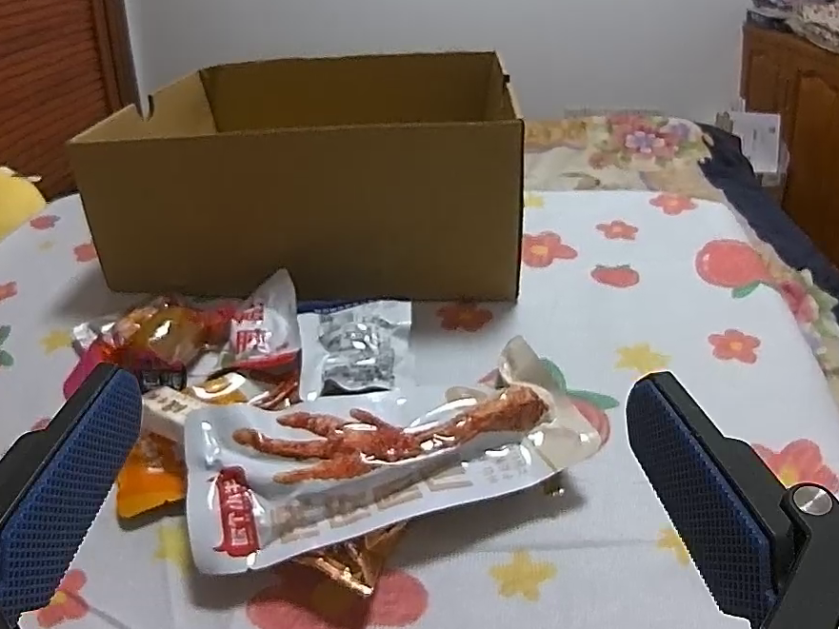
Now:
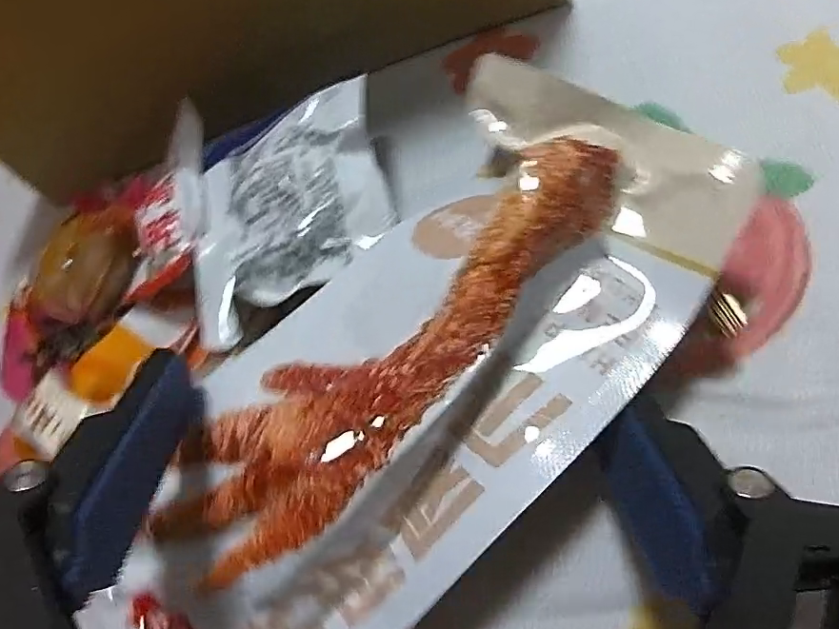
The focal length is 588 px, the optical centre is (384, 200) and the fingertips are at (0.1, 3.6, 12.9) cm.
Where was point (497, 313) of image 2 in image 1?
[464, 436]
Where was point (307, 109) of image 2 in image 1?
[376, 307]
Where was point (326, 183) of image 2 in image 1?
[386, 346]
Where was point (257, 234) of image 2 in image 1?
[345, 357]
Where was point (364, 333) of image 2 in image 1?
[402, 417]
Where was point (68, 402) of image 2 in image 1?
[191, 401]
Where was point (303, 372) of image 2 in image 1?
[371, 417]
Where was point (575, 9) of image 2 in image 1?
[517, 306]
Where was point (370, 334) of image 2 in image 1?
[405, 419]
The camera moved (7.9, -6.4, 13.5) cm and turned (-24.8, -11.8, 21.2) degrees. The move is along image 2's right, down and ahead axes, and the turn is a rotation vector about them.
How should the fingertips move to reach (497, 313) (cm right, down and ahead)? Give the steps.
Same point in image 1: (464, 436)
Lens distortion: too large to triangulate
Estimated depth ≈ 9.9 cm
Right of the camera = (x - centre x) * depth / focal length = (497 - 384) * 9.9 / 588 = 1.9 cm
Down from the camera = (y - centre y) * depth / focal length = (313 - 200) * 9.9 / 588 = 1.9 cm
Offset = (right, down, depth) - fingertips = (1.9, 1.9, 9.9) - (0.1, 3.6, 12.9) = (1.8, -1.7, -3.0) cm
Between the fingers? no
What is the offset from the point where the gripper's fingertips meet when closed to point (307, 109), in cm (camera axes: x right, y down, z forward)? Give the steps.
Same point in image 1: (376, 307)
Lens distortion: small
Corrected for the turn = (376, 307) rotated by (24.8, 11.8, -21.2) degrees = (491, 25)
Disparity in x = 491 - 307 = 184 px
Pixels from centre = 491 - 384 = 107 px
Depth = (focal length * move right - pixels from centre * move ahead) / disparity = (588 * 7.9 - 107 * 13.5) / 184 = (4645.2 - 1444.5) / 184 = 3200.7 / 184 = 17.4 cm
Right of the camera = (x - centre x) * depth / focal length = (307 - 384) * 17.4 / 588 = -2.3 cm
Down from the camera = (y - centre y) * depth / focal length = (109 - 200) * 17.4 / 588 = -2.7 cm
Offset = (right, down, depth) - fingertips = (-2.3, -2.7, 17.4) - (0.1, 3.6, 12.9) = (-2.4, -6.3, 4.5) cm
Between the fingers? no
